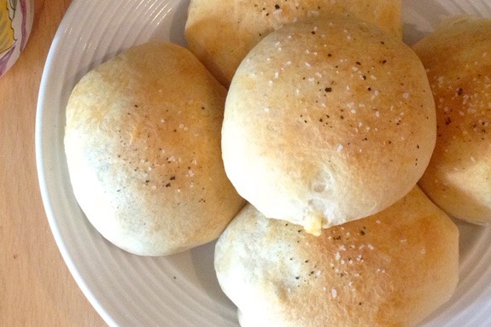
From where the picture was taken, the baked dinner roll at pixel (337, 279) is about 34.2 cm away.
